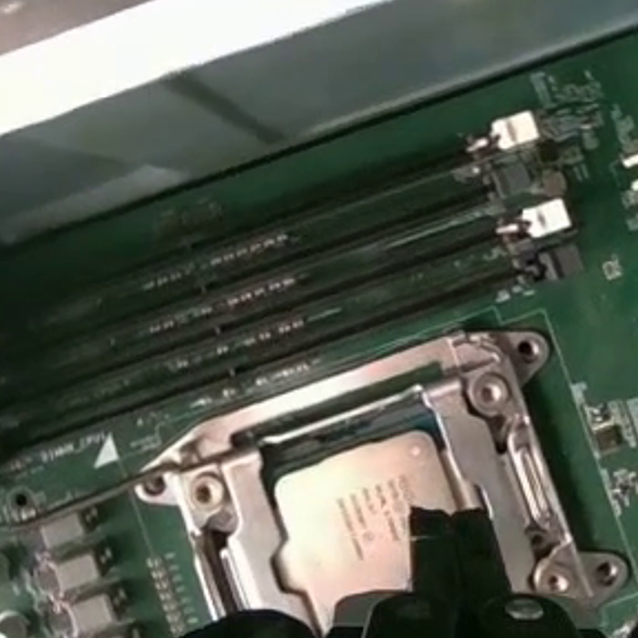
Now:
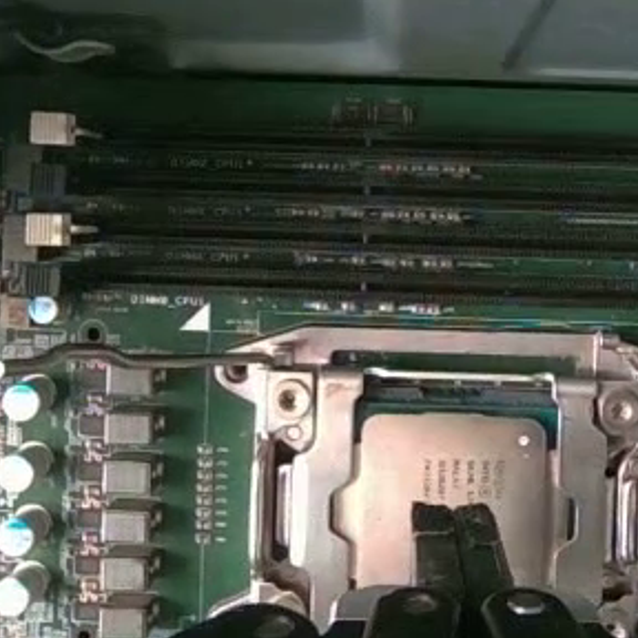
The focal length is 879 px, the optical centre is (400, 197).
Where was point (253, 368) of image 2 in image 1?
[167, 476]
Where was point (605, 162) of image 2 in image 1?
[400, 185]
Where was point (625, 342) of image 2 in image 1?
[475, 331]
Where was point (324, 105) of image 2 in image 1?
[145, 227]
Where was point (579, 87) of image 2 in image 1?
[355, 128]
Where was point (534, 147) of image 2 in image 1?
[335, 195]
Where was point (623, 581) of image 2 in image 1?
[548, 536]
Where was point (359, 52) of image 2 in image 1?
[148, 175]
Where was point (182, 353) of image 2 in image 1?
[103, 487]
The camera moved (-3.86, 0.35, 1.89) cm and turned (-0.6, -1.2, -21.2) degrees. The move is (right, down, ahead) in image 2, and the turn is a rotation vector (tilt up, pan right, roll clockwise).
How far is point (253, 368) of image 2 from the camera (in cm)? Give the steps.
Same point in image 1: (167, 476)
Lens distortion: small
With the camera's turn undone = (167, 476) rotated by (0.6, 1.2, 21.2) degrees = (104, 366)
Shift in x = 104 − 253 = -149 px
Pixels from centre = 104 − 400 = -296 px
Depth = (focal length × move right − pixels from centre × move ahead) / shift = (879 × (-3.86) − (-296) × 1.89) / (-149) = (-3392.94 − (-559.44)) / (-149) = -2833.5 / (-149) = 19.0 cm
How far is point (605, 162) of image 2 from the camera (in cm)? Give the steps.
Same point in image 1: (400, 185)
Lens distortion: small
With the camera's turn undone = (400, 185) rotated by (0.6, 1.2, 21.2) degrees = (424, 180)
Shift in x = 424 − 605 = -181 px
Pixels from centre = 424 − 400 = 24 px
Depth = (focal length × move right − pixels from centre × move ahead) / shift = (879 × (-3.86) − 24 × 1.89) / (-181) = (-3392.94 − 45.36) / (-181) = -3438.3 / (-181) = 19.0 cm
